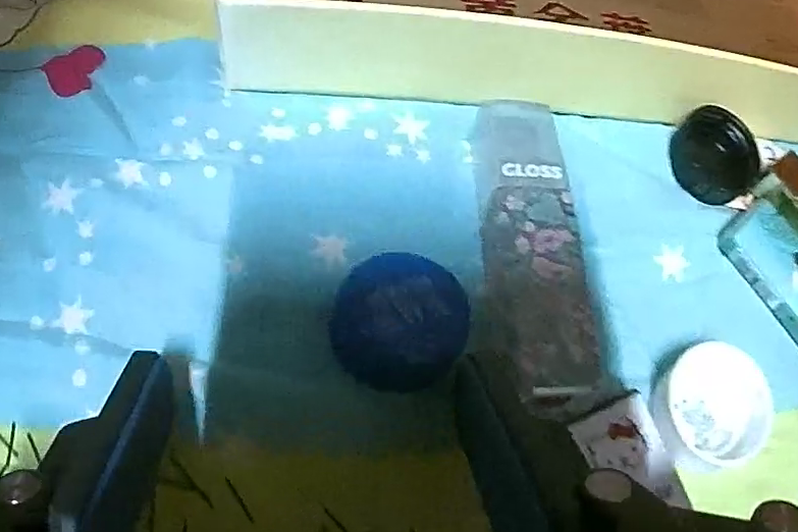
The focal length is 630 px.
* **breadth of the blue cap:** 2.9 cm.
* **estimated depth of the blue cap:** 12.6 cm.
